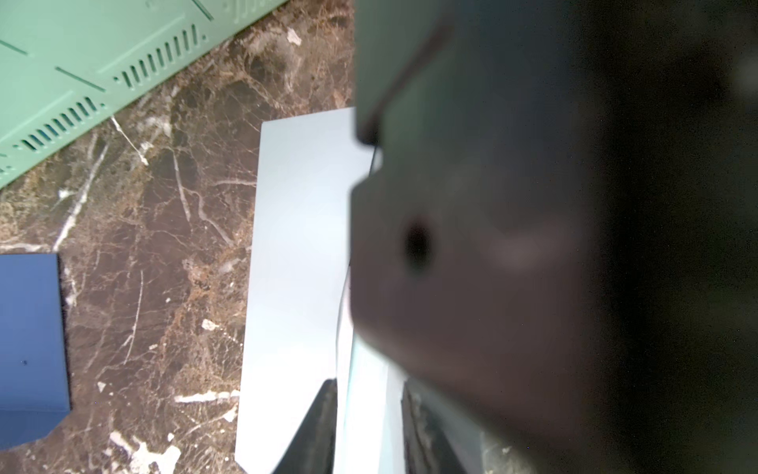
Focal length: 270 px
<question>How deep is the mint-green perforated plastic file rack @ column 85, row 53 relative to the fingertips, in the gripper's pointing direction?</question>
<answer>approx. 0.092 meters</answer>
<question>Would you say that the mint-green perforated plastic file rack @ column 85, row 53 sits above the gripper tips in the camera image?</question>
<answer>yes</answer>
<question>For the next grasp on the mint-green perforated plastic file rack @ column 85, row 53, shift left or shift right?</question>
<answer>left</answer>
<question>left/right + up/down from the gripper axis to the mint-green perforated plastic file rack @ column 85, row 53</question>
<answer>left: 0.140 meters, up: 0.105 meters</answer>
